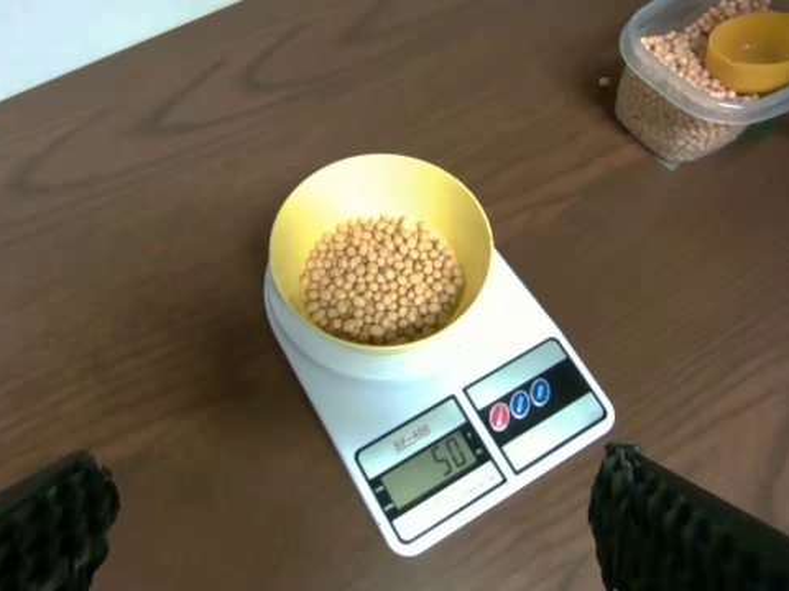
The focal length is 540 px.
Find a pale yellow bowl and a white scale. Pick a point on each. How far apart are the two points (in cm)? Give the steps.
Pale yellow bowl: at (372, 186), depth ≈ 32.4 cm
White scale: at (456, 417), depth ≈ 30.7 cm
Offset across the image ≈ 14.5 cm
Depth offset = 32.4 - 30.7 = 1.7 cm
Total distance = √(offset across the image² + depth offset²) = √(14.5² + 1.7²) = 14.6 cm
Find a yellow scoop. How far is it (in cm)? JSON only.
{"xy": [763, 48], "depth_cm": 37.8}
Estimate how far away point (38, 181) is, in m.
0.420
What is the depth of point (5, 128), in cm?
44.6
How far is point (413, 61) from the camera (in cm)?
46.7
